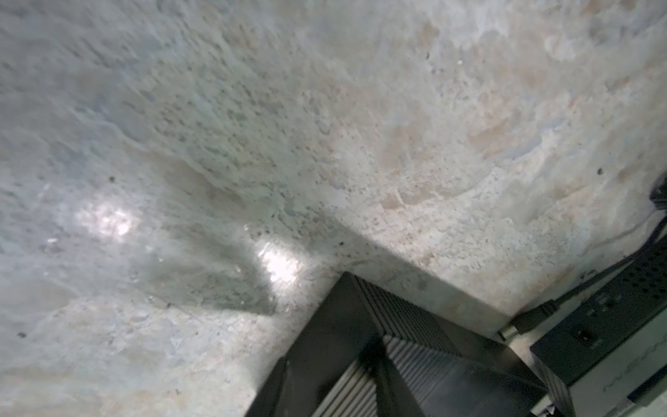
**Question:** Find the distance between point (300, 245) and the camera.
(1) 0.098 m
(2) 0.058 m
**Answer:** (1) 0.098 m

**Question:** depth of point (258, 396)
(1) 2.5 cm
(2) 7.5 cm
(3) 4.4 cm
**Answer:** (2) 7.5 cm

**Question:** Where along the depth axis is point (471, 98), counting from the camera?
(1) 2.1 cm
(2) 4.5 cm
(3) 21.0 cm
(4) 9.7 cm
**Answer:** (4) 9.7 cm

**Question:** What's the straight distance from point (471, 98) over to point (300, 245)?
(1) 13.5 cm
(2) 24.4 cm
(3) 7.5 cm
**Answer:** (3) 7.5 cm

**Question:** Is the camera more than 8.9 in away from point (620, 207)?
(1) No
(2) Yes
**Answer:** (1) No

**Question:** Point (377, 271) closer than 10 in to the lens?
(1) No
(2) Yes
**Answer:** (2) Yes

